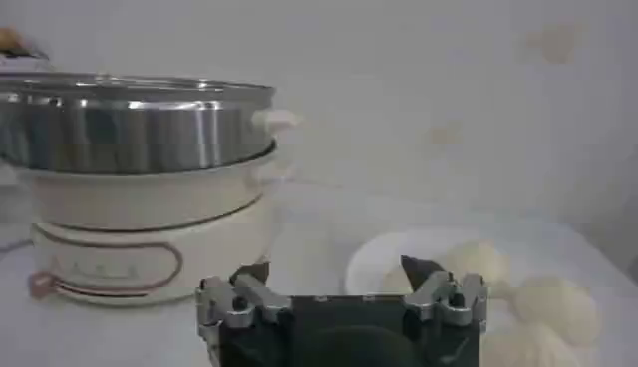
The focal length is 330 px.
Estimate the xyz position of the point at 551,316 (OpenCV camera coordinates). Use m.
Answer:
(0.242, 0.133, 0.345)

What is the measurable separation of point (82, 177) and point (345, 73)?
0.526 m

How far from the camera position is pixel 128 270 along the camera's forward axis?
322 millimetres

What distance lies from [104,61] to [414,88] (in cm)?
73.6

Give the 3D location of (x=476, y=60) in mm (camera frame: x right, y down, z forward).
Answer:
(289, -245, 620)

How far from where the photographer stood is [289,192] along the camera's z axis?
2.324 feet

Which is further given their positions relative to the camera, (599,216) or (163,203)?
(599,216)

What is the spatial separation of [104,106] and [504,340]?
1.334 feet

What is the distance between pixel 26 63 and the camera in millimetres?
815

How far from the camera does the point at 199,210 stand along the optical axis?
0.333 metres

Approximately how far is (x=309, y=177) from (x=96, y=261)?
1.617 feet

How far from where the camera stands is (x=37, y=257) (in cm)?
35.2

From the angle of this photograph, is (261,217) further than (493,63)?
No

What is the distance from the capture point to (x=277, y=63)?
0.705 m

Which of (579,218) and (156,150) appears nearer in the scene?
(156,150)

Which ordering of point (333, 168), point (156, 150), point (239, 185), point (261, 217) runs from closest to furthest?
point (156, 150)
point (239, 185)
point (261, 217)
point (333, 168)

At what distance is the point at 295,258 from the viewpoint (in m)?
0.465

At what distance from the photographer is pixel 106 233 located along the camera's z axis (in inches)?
12.35

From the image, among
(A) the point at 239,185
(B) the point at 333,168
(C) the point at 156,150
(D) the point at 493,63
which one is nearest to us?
(C) the point at 156,150

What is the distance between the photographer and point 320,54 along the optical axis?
682 millimetres

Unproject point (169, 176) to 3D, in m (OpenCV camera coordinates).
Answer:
(-0.140, -0.013, 0.302)

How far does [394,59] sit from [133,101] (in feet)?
1.691

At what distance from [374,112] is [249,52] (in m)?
0.299
